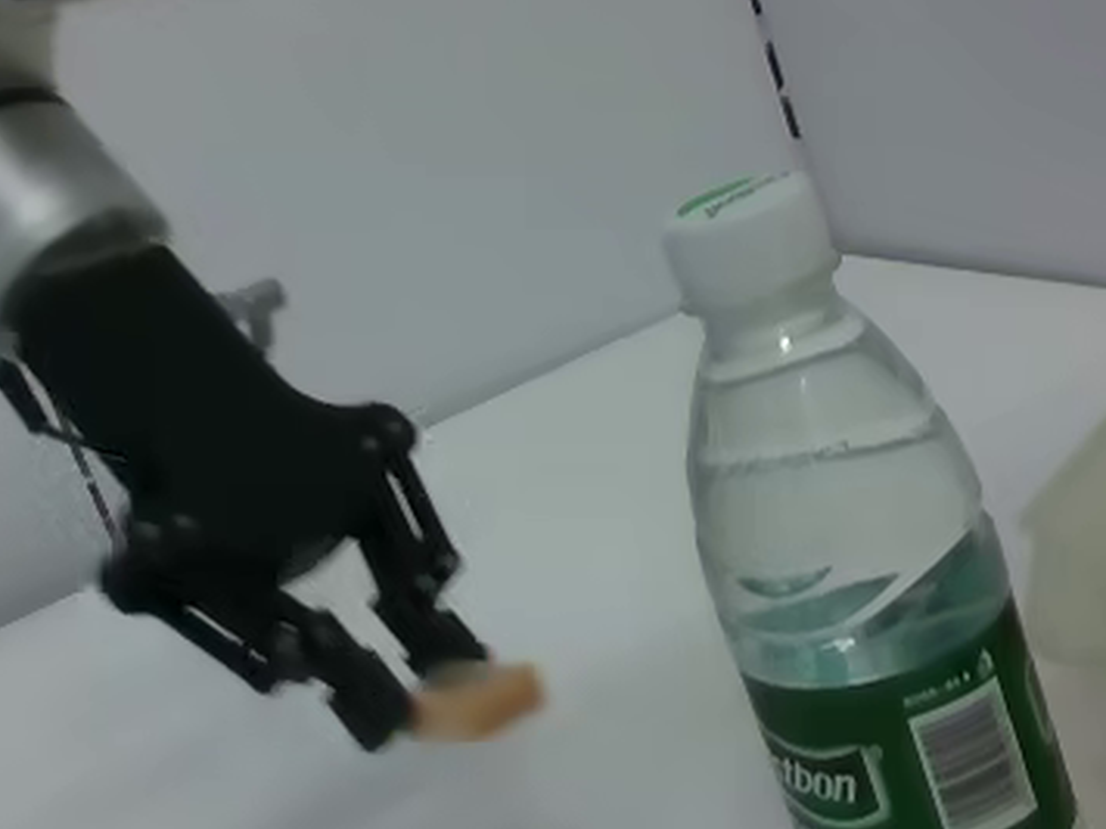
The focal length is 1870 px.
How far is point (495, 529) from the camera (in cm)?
78.1
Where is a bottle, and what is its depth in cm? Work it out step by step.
Location: (843, 532)
Edges: (730, 640), (998, 548)
Size in pixels = √((998 − 730)² + (640 − 548)²) = 283 px
Physical size ≈ 5.8 cm
Distance from the camera = focal length × physical size ÷ size in pixels = 1870 × 5.8 ÷ 283 = 38.3 cm
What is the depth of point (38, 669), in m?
0.818
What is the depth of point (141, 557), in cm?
43.8
